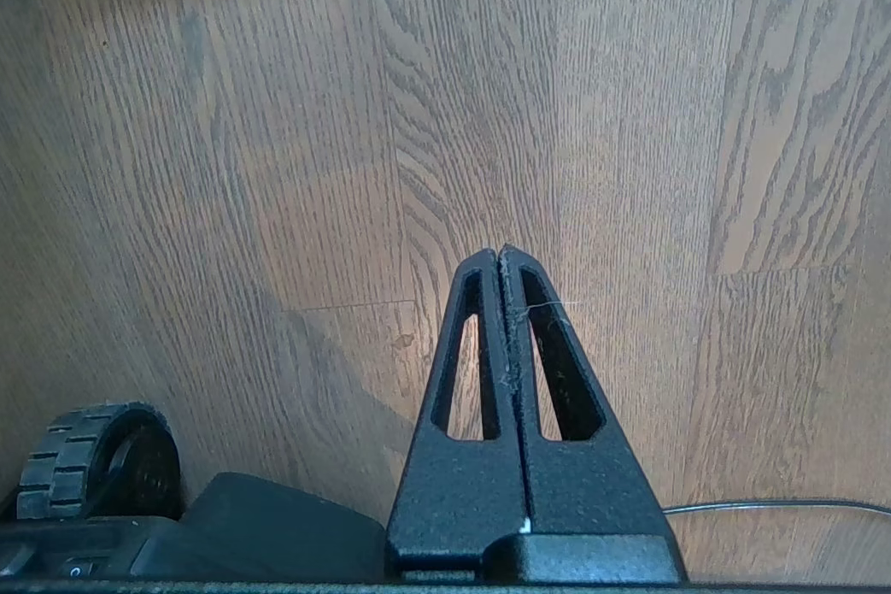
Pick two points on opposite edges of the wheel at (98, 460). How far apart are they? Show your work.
Real size: about 12.2 cm
Opposite edges: (27, 461), (178, 459)
Size in the image = sqrt((178 - 27)^2 + (461 - 459)^2) = 151 px
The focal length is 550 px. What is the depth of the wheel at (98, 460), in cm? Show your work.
Distance = focal length * real size / size in the image = 550 * 12.2 / 151 = 44.4 cm
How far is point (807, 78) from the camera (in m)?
0.40
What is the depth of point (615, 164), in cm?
42.4
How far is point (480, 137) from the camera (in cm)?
41.8
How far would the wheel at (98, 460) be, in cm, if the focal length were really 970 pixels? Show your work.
Distance = focal length * real size / size in the image = 970 * 12.2 / 151 = 78.4 cm
